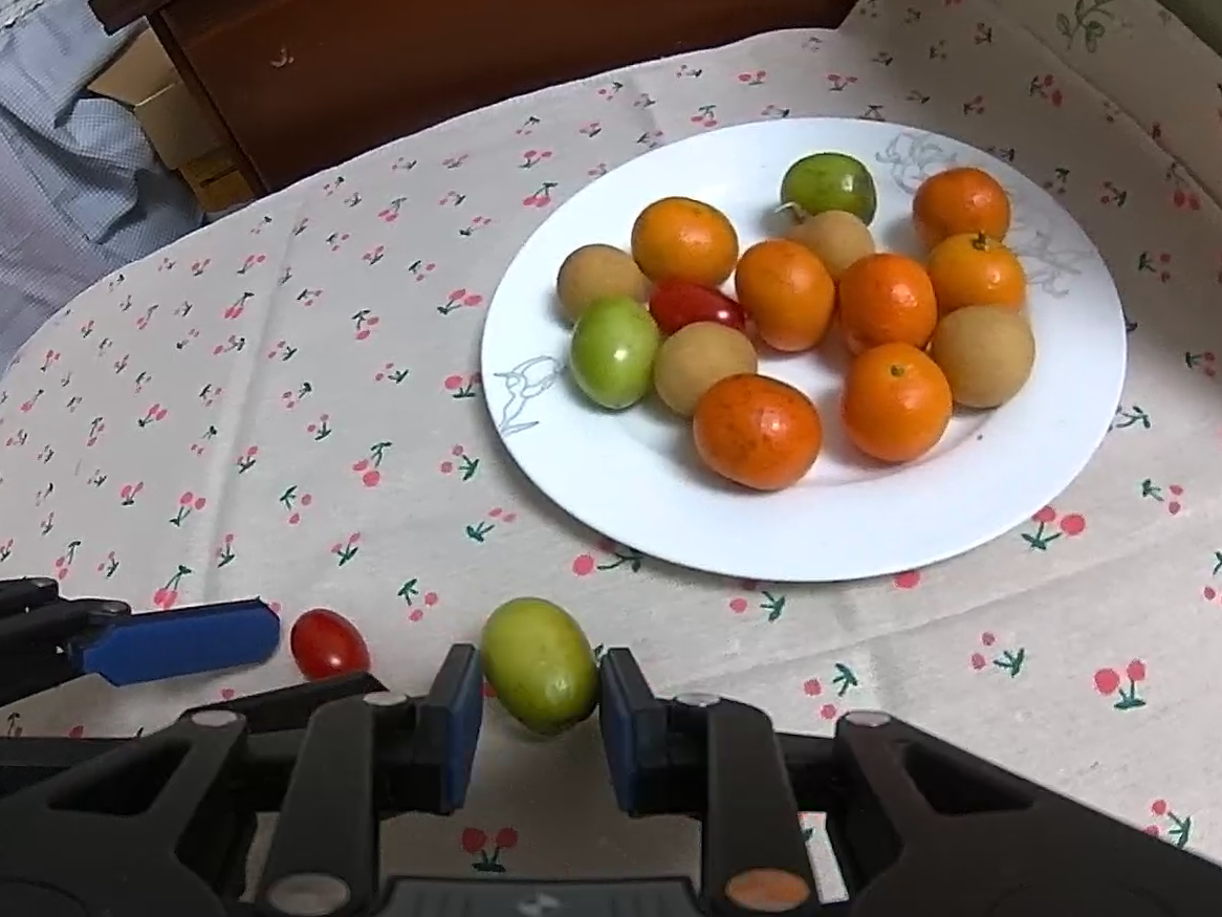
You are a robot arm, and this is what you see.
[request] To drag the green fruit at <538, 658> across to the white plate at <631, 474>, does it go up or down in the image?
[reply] up
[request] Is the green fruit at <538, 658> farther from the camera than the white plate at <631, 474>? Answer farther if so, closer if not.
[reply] closer
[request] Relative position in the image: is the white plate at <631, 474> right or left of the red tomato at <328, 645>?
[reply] right
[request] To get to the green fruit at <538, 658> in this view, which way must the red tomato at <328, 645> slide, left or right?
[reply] right
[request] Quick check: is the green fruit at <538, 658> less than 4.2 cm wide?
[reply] Yes
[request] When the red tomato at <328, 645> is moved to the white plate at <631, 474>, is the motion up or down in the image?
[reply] up
